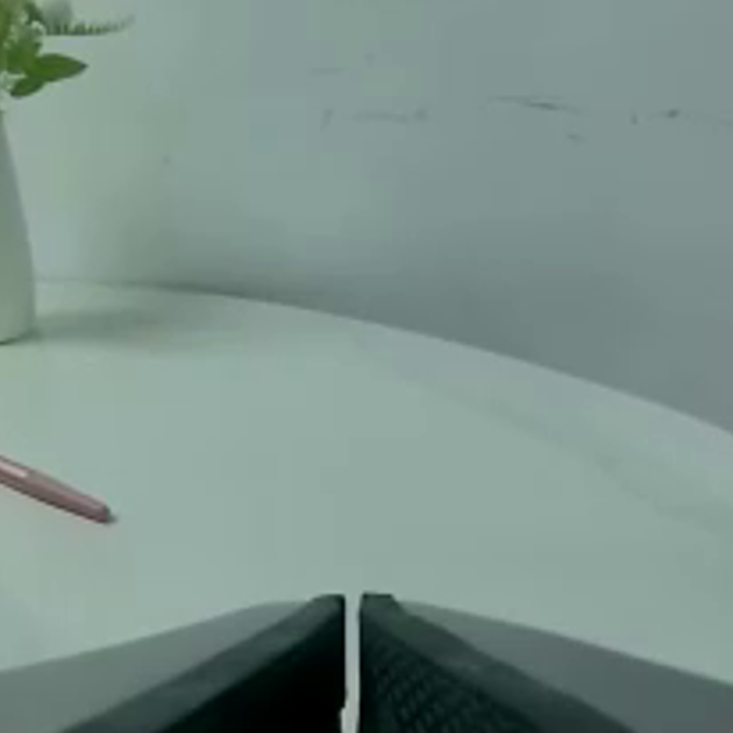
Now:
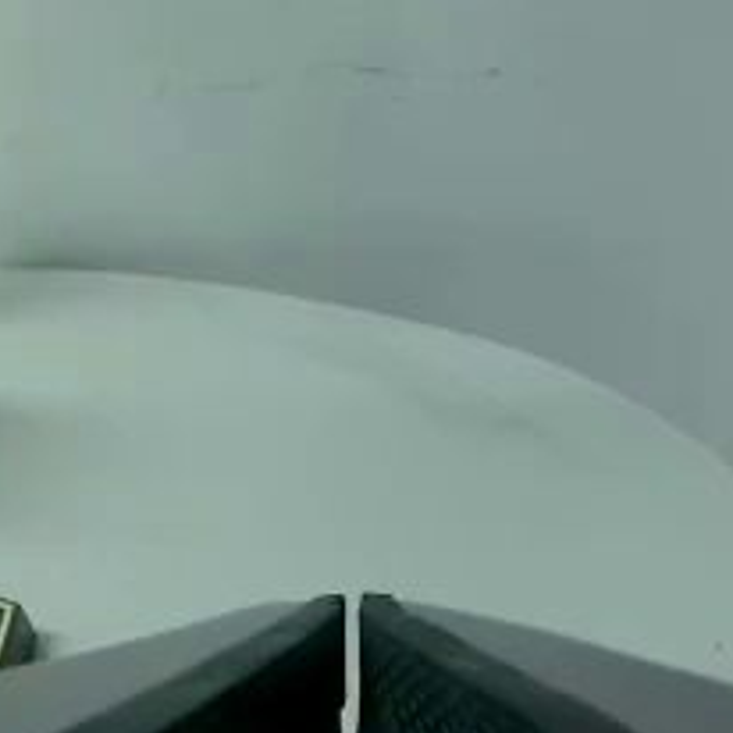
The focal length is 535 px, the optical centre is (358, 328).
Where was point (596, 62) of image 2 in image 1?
out of view
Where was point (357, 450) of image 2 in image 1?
[550, 525]
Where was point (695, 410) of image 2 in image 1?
out of view
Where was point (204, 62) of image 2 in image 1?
[369, 89]
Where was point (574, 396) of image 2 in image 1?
out of view
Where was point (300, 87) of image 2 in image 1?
[468, 119]
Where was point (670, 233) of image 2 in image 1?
out of view
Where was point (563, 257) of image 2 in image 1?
[731, 311]
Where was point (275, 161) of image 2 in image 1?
[438, 196]
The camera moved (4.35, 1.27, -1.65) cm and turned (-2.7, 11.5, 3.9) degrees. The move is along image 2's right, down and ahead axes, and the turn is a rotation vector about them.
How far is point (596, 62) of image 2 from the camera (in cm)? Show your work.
Match in image 1: out of view, so can't triangulate
Depth ~ 44.1 cm
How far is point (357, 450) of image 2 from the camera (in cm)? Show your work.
Match in image 1: (550, 525)
Lens distortion: too large to triangulate
Depth ~ 25.3 cm
